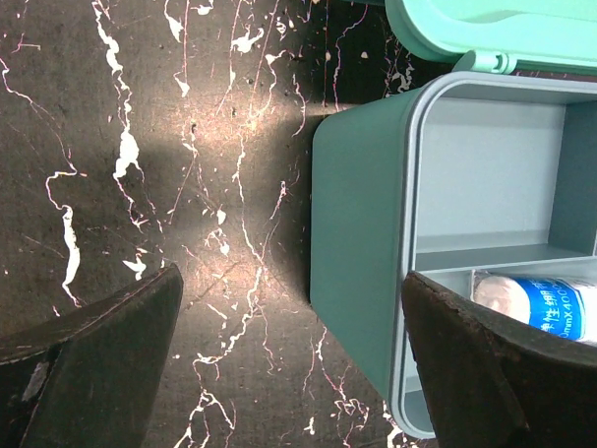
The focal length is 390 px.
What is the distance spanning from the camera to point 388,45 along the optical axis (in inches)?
10.53

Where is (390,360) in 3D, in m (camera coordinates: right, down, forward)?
(0.038, 0.056, 0.157)

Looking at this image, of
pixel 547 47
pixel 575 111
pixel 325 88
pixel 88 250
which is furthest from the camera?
pixel 325 88

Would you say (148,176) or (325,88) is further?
(325,88)

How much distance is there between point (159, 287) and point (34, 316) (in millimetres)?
161

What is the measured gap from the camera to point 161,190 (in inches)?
9.44

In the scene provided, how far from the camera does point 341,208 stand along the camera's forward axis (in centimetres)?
20.6

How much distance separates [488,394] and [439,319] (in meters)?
0.029

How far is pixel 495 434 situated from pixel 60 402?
8.7cm

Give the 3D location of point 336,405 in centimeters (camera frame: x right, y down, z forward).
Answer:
(3.1, 14.6, 30.8)

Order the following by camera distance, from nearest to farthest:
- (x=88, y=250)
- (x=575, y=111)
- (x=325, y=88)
(x=575, y=111), (x=88, y=250), (x=325, y=88)

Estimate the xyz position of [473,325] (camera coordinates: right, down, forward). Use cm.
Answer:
(4.0, 2.3, 8.9)

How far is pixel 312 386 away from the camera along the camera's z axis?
29.8 cm

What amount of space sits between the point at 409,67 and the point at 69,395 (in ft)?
0.909

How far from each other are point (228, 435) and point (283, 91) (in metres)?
0.251

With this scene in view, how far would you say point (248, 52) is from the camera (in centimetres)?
24.1

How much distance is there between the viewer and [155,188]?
23.9cm

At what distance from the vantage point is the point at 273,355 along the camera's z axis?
283mm

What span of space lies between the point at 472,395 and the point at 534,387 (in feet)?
0.083

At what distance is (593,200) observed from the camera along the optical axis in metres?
0.201

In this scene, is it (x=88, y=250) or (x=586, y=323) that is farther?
(x=88, y=250)

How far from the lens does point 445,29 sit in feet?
0.493
